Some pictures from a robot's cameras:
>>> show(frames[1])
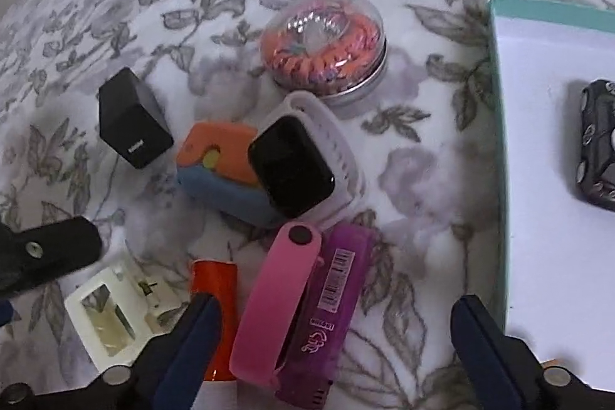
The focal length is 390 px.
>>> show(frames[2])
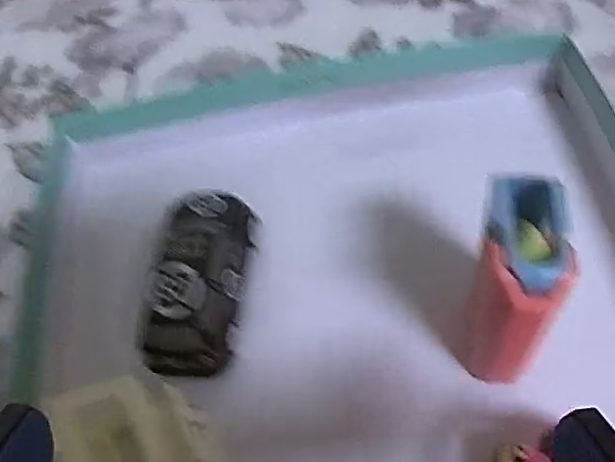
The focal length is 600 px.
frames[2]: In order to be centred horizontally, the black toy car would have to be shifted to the right.
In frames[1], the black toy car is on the right.
